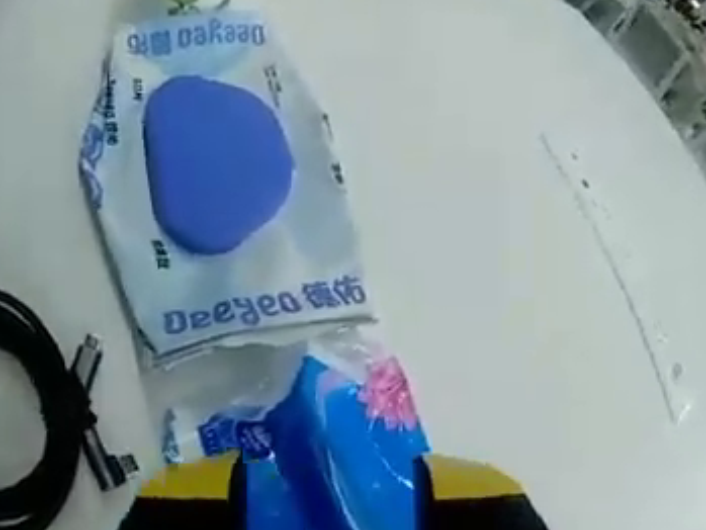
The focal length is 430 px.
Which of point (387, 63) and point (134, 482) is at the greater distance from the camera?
point (387, 63)
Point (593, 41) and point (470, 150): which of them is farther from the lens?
point (593, 41)
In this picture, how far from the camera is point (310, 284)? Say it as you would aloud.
nineteen centimetres
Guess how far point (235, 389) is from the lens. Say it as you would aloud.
seventeen centimetres
